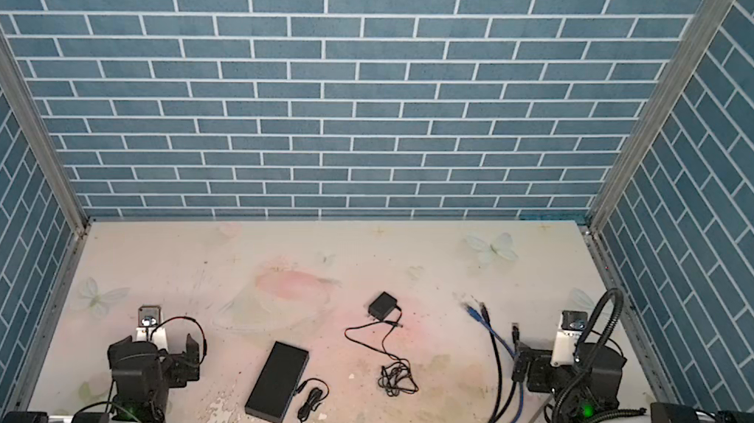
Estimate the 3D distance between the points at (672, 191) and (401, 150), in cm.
51.3
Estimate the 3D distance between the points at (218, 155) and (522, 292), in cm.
69.8
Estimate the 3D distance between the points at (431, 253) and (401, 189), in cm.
16.0
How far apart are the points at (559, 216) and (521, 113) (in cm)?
33.4
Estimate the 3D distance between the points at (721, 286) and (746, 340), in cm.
9.7
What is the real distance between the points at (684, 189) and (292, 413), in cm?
81.9
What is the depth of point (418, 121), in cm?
107.9
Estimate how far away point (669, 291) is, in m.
1.02
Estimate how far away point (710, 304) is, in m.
0.92
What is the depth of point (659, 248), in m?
1.06
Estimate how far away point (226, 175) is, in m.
1.19
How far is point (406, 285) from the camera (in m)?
1.14
